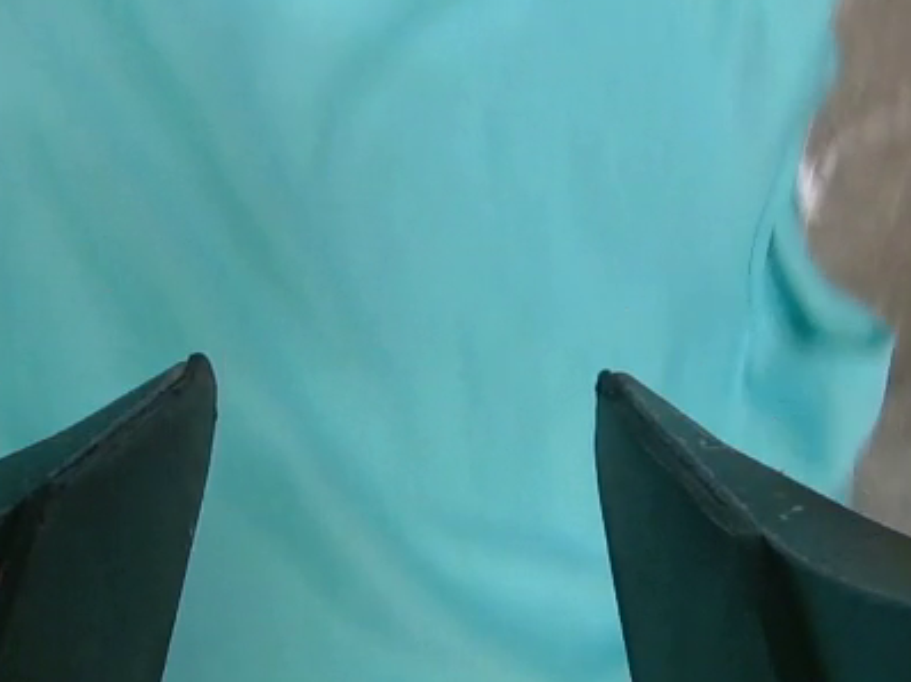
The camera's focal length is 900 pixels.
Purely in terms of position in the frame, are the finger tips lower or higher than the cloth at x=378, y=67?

lower

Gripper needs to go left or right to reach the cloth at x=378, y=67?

left

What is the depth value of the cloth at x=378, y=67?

about 361 millimetres

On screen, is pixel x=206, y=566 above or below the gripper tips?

below

